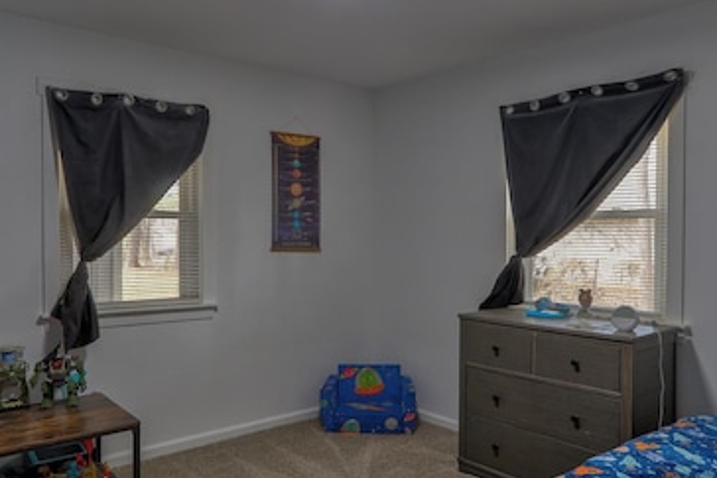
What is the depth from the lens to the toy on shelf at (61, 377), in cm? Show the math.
Edges: (29, 381), (86, 381)
True size parallel to the image plane ≈ 29.8 cm
Size in the image = 86 - 29 = 57 px
Focal length ≈ 590 px
Distance = focal length × true size / size in the image = 590 × 29.8 / 57 = 308.5 cm
